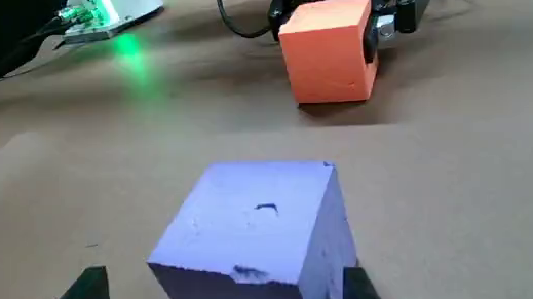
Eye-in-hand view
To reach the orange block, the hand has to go right.
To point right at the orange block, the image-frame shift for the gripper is up.
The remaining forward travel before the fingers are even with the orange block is 150 millimetres.
